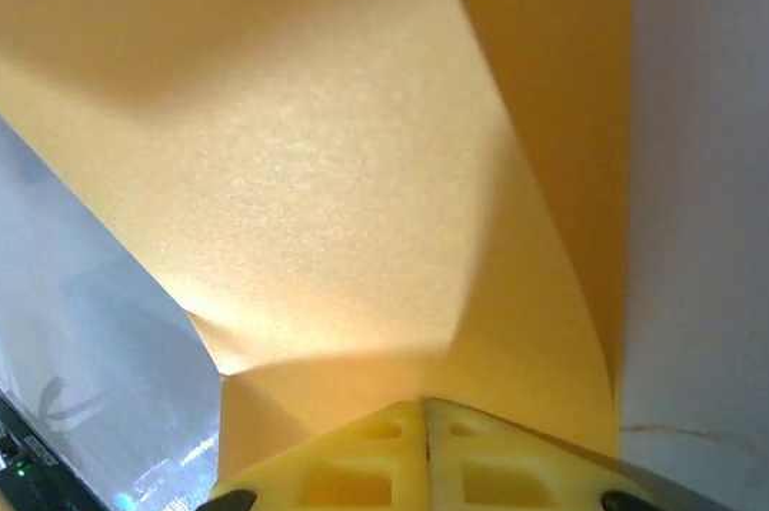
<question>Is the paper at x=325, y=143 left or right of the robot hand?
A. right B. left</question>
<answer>B</answer>
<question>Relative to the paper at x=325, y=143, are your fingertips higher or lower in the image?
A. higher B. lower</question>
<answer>B</answer>
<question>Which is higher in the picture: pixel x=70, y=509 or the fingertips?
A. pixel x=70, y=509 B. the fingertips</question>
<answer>B</answer>
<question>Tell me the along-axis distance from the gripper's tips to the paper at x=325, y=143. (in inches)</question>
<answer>0.5 inches</answer>
